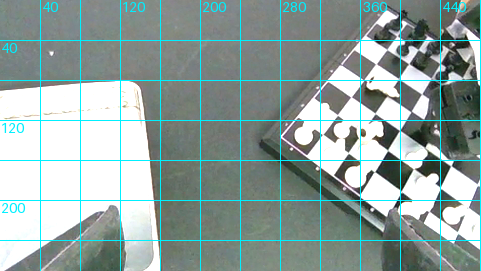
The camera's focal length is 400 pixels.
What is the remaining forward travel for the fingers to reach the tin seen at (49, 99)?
25.6 cm.
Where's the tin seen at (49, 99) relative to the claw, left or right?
Left.
